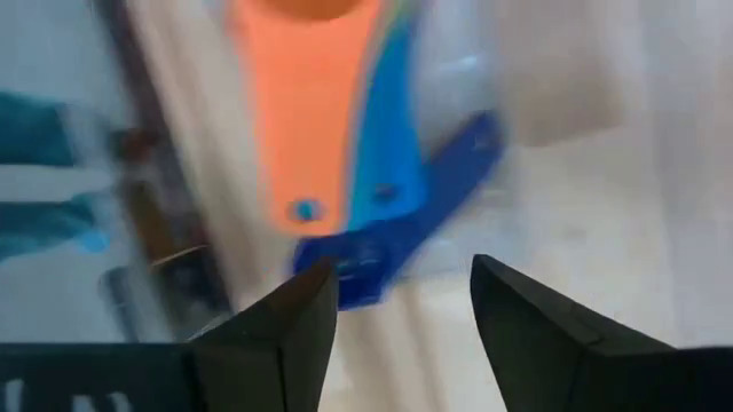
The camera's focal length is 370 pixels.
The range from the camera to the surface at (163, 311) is 0.164 m.
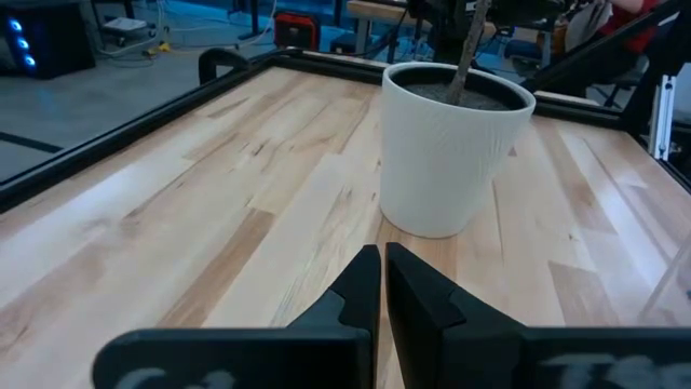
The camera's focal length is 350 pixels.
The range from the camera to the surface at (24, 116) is 2.062 m.
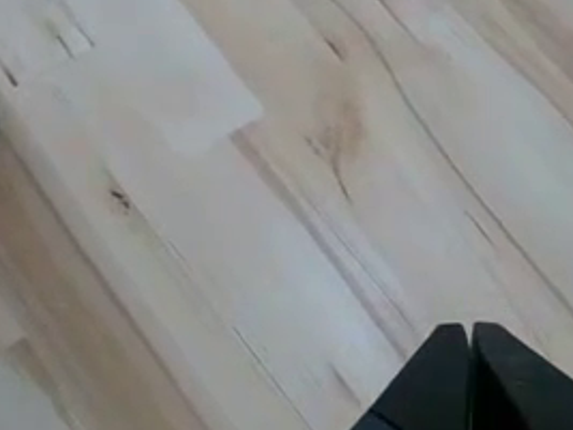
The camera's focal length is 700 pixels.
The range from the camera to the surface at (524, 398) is 0.074 m.
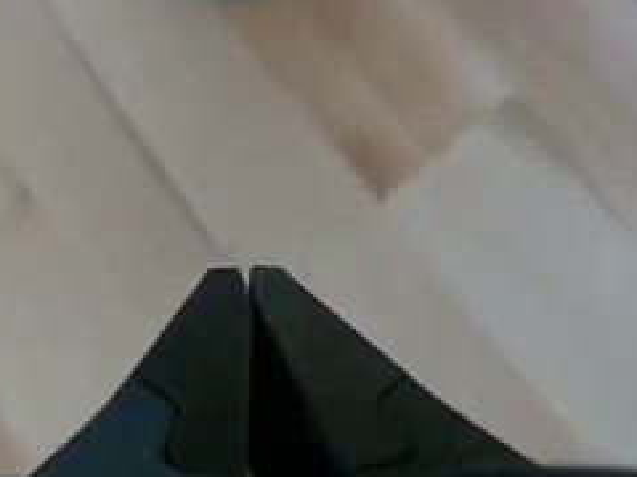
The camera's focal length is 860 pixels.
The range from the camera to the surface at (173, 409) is 0.069 m.
